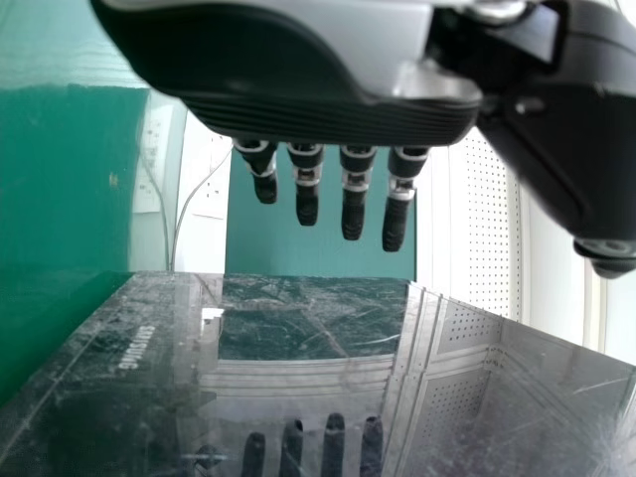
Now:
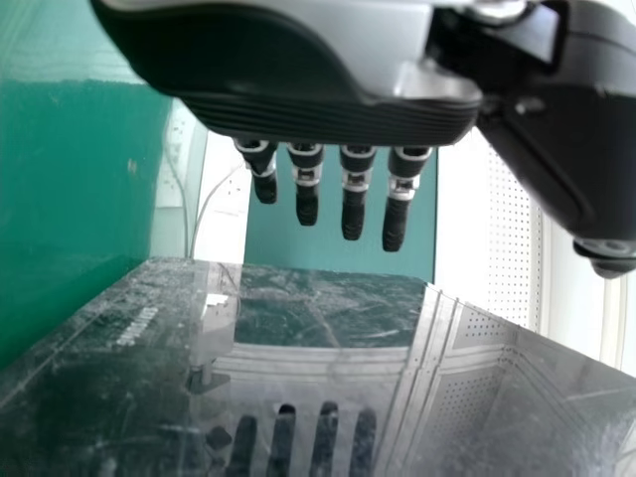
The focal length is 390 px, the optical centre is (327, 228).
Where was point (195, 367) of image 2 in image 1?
[205, 387]
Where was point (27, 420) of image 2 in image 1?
[39, 462]
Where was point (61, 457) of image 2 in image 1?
out of view
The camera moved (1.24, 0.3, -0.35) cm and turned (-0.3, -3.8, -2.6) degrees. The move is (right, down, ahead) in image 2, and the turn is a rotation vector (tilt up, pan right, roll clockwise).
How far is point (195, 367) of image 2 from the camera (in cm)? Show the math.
Same point in image 1: (205, 387)
Lens distortion: too large to triangulate
Depth ≈ 13.9 cm
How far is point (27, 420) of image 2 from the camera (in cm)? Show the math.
Same point in image 1: (39, 462)
Lens distortion: too large to triangulate
Depth ≈ 8.2 cm
